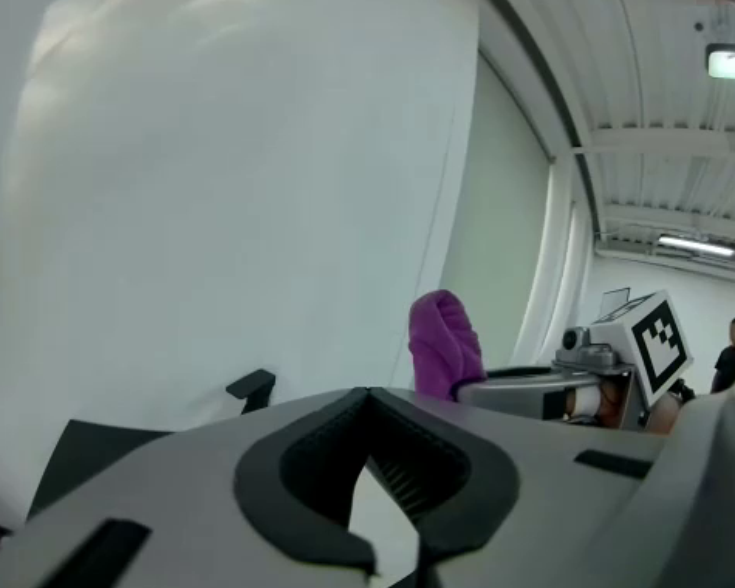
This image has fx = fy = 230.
How far away does the surface at 277,277 sit from the point where this was shot?
Options: 143.9 cm | 44.7 cm | 258.1 cm | 80.2 cm
44.7 cm
Does the surface at 356,300 lie farther from the camera than the faucet at 252,389?
Options: No | Yes
Yes
Checking: how far is the surface at 508,407 from the faucet at 252,389?
Options: 39.3 cm | 21.0 cm | 11.3 cm
39.3 cm
depth of the cloth at 444,344
Options: 9.4 cm | 16.1 cm
16.1 cm
So how far away from us is the surface at 512,322 in this picture?
Options: 299.6 cm | 101.4 cm | 515.1 cm | 174.3 cm
174.3 cm
Are the camera and the surface at 392,81 separated by more than 26 cm?
Options: Yes | No
Yes
depth from camera for the surface at 565,180
Options: 357.9 cm | 750.6 cm | 170.7 cm
170.7 cm
